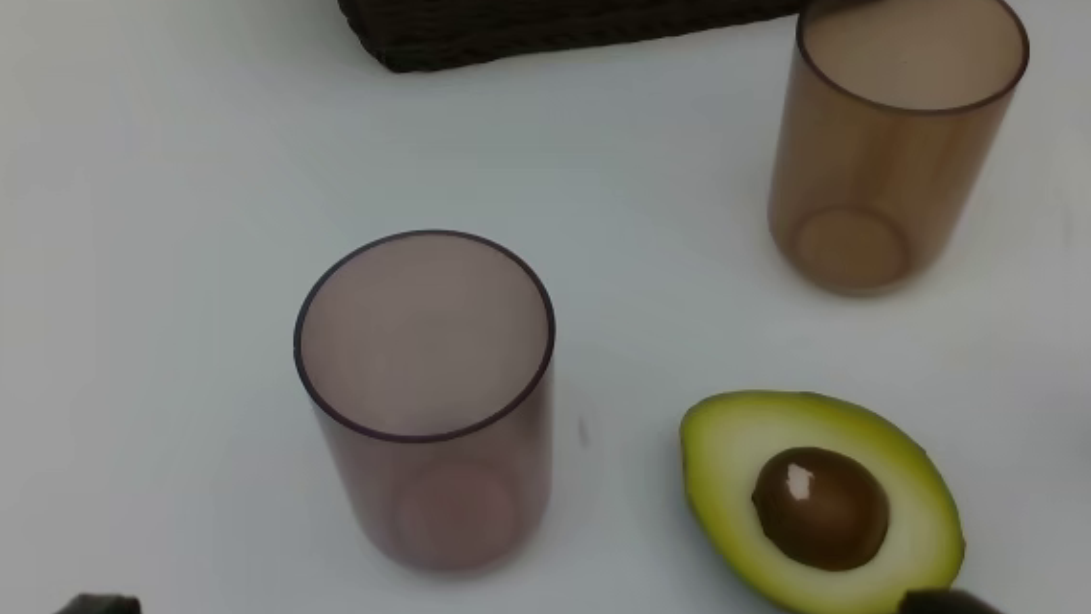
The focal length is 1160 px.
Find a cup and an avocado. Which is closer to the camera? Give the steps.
Cup: pixel (424, 400), depth: about 39.7 cm
Avocado: pixel (823, 501), depth: about 34.1 cm
Comparison: 34.1 < 39.7
Answer: avocado
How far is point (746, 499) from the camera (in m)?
0.358
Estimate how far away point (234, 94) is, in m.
0.521
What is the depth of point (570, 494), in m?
0.399
